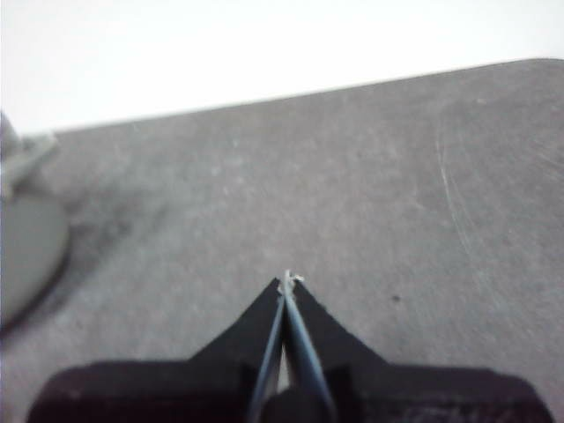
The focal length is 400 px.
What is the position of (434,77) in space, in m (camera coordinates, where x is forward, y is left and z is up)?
(0.714, -0.261, 0.238)

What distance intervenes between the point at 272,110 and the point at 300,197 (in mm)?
314

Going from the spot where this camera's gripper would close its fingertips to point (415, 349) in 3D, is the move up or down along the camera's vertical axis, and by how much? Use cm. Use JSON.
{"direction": "down", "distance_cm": 6.3}

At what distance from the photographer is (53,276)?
1.232ft

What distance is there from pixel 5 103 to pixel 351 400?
3.035ft

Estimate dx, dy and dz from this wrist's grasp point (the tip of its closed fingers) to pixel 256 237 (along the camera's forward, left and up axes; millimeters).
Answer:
(251, 31, -1)

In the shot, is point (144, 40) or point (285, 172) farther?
point (144, 40)

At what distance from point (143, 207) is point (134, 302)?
165mm

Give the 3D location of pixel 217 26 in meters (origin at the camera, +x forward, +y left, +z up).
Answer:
(0.680, 0.122, 0.313)

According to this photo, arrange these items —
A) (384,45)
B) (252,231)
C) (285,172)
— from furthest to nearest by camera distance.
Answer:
(384,45), (285,172), (252,231)

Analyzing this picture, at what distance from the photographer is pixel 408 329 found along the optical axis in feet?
0.880

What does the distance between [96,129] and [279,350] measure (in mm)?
767

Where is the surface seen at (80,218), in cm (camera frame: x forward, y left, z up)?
(47.3, 24.7, -0.9)

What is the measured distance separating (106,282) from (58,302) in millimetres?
41

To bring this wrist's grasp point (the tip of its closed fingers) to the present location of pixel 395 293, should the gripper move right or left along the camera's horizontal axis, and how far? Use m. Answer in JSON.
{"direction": "right", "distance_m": 0.079}

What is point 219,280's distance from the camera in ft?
1.116

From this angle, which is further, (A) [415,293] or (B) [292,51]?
(B) [292,51]

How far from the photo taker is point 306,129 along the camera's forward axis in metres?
0.598

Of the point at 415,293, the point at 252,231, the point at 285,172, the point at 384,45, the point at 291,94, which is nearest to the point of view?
the point at 415,293

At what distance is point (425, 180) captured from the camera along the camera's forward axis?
1.392 ft

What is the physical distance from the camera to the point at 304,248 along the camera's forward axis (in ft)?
1.176

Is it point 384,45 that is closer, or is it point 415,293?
point 415,293

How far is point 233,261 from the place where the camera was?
0.360m

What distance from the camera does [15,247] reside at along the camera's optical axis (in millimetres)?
313

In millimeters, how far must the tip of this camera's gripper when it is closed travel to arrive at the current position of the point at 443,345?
166

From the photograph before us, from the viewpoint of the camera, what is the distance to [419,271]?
12.27 inches

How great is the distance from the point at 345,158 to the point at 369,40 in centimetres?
30.3
